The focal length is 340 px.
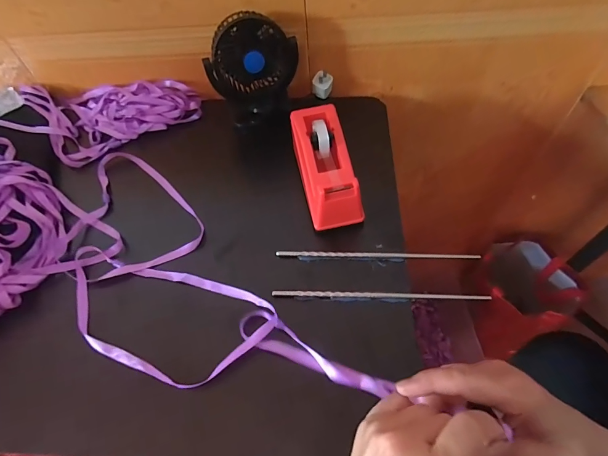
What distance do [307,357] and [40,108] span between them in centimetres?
58.6

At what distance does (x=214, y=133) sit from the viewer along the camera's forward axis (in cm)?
56.7

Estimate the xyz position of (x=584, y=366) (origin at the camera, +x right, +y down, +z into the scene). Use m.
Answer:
(0.419, 0.207, 0.505)

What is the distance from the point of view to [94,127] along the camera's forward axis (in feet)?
1.82

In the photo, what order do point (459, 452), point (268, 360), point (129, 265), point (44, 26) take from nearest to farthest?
point (459, 452)
point (268, 360)
point (129, 265)
point (44, 26)

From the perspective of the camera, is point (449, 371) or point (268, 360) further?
point (268, 360)

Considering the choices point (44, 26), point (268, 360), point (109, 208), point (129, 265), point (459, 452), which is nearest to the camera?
point (459, 452)

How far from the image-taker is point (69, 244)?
1.419 ft

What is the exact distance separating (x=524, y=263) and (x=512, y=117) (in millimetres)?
499

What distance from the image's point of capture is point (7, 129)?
1.740ft

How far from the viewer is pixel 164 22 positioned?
1.693 feet

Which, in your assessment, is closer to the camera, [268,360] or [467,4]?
[268,360]

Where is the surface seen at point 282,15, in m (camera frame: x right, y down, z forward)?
(-0.030, -0.304, 0.492)

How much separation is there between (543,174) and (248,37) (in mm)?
674

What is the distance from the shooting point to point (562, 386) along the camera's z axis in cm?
52.1

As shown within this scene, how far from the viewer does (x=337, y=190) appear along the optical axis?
36.7 cm

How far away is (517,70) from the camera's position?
55.5 cm

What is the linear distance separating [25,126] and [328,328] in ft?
1.82

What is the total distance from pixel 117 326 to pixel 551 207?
0.96 m

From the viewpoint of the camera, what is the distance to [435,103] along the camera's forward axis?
25.23 inches

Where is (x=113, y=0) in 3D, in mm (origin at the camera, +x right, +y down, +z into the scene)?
(-269, -323, 494)

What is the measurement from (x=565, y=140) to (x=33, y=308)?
88.6 cm
